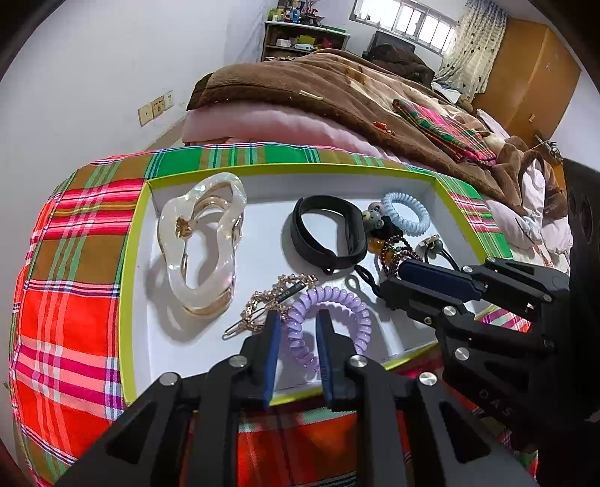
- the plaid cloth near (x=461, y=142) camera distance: 16 inches
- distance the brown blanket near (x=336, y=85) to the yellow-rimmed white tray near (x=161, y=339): 22 inches
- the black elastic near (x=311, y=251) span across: 2 inches
